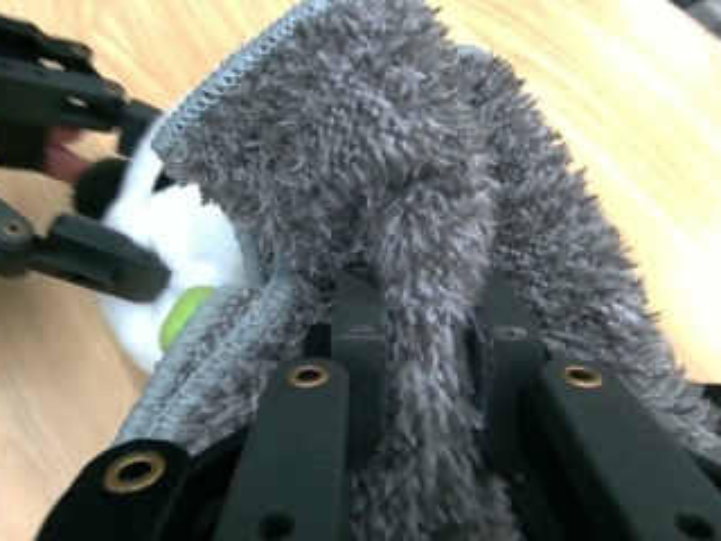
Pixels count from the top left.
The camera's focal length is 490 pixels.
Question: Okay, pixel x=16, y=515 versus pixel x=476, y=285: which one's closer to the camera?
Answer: Pixel x=476, y=285.

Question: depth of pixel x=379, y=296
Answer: 95 mm.

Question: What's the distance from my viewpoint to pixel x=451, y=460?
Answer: 81 mm.

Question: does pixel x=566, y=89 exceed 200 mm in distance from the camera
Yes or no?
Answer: Yes.

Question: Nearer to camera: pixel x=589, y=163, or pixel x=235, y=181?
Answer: Pixel x=235, y=181.

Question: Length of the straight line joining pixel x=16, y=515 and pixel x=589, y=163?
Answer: 320 mm.

